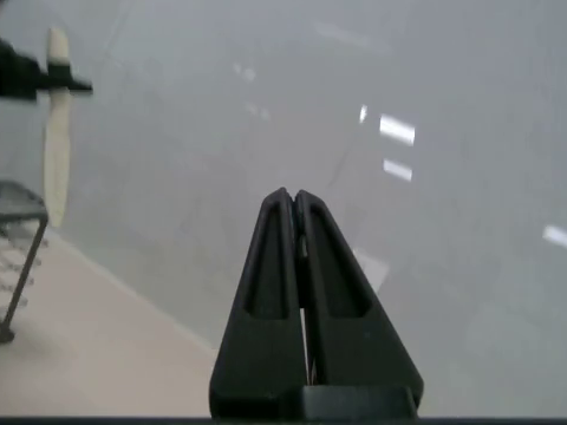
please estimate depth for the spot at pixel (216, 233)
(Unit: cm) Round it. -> Around 90 cm
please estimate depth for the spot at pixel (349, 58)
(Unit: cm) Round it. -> Around 80 cm
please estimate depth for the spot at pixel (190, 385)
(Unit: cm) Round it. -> Around 60 cm
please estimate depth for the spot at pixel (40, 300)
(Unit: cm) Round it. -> Around 64 cm
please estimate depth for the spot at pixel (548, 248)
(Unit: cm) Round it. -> Around 67 cm
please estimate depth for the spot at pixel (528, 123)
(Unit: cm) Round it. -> Around 69 cm
